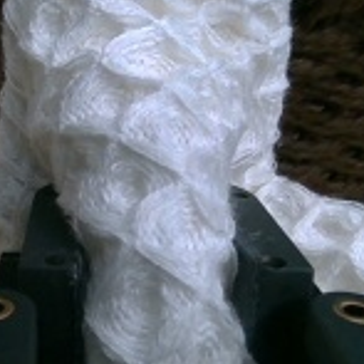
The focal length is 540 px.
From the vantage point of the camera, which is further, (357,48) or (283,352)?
(357,48)

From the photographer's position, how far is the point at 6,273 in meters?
0.08

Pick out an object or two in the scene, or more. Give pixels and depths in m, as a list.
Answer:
- cloth (152, 139): 0.078 m

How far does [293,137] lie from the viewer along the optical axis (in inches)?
6.95

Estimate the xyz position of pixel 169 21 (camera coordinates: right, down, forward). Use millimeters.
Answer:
(-2, -26, 88)

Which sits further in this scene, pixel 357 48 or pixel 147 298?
pixel 357 48

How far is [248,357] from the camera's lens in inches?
3.10

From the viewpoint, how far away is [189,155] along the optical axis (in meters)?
0.08

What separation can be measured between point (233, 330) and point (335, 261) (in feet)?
0.09

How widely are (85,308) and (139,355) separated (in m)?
0.01

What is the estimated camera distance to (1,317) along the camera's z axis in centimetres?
6.5

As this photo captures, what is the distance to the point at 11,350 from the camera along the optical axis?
0.06m

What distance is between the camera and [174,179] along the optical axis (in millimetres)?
78

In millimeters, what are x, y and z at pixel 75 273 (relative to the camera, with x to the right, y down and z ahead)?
(-15, 13, 74)

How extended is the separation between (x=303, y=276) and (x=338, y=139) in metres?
0.11

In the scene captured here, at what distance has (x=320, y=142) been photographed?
18.0cm

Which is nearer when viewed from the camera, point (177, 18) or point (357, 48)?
point (177, 18)

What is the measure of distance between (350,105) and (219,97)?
0.09 meters
